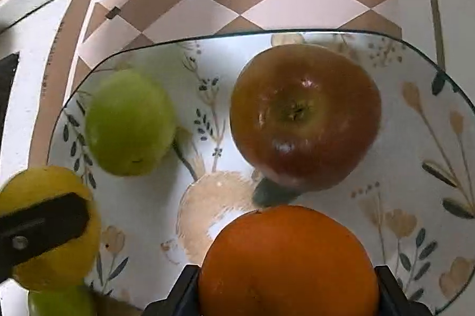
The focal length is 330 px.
The camera sees the orange near [289, 292] at a depth of 87 millimetres.
Looking at the yellow lemon near [59, 268] and the green fruit near [130, 123], the camera sits closer to the yellow lemon.
The estimated distance from the brown apple near [304, 110] to the orange near [289, 292] is 62 millimetres.
distance from the green fruit near [130, 123] to the yellow lemon near [59, 268] is roughly 78 millimetres
